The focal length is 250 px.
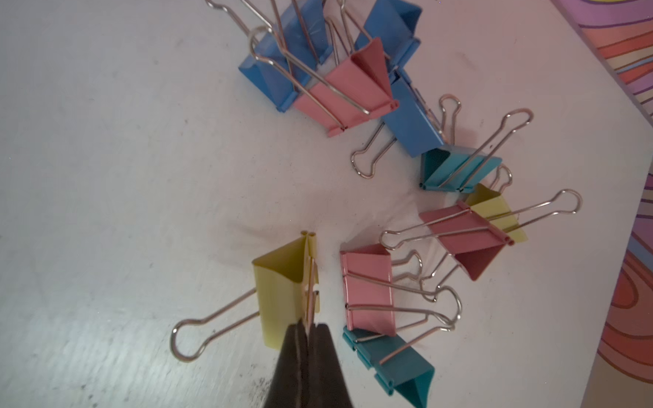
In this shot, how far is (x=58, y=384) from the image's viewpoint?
4.63 inches

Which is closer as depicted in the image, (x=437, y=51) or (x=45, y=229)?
(x=45, y=229)

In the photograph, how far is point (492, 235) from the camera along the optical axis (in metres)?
0.156

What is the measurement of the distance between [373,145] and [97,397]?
8.17 inches

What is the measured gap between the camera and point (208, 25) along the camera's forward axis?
12.7 cm

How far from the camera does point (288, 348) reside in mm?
79

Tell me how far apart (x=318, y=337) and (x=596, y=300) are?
0.398 meters

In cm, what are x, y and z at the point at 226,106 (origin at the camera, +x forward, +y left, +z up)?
(13.5, 5.6, 5.1)

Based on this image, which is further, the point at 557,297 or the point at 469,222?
the point at 557,297

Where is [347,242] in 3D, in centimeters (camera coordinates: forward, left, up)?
(17.4, -1.4, -2.5)

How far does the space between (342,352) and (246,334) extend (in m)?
0.071

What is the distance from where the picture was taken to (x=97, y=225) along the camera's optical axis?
11.7 centimetres

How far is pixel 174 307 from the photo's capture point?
135 millimetres

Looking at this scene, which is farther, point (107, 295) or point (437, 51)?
point (437, 51)

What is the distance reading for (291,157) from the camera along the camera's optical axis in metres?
0.152

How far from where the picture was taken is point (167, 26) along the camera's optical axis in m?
0.120

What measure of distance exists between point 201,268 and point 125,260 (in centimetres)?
3.7

